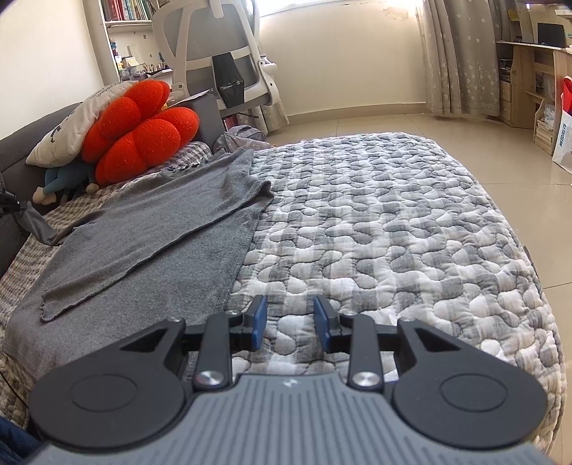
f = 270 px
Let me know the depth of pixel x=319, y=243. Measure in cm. 21.9
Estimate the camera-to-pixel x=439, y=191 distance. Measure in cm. 23.9
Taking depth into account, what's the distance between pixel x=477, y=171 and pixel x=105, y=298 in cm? 146.0
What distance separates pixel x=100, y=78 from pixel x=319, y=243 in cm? 175.0
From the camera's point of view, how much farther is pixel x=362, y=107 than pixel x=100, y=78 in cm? 92.6
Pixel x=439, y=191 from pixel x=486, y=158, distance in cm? 136.0
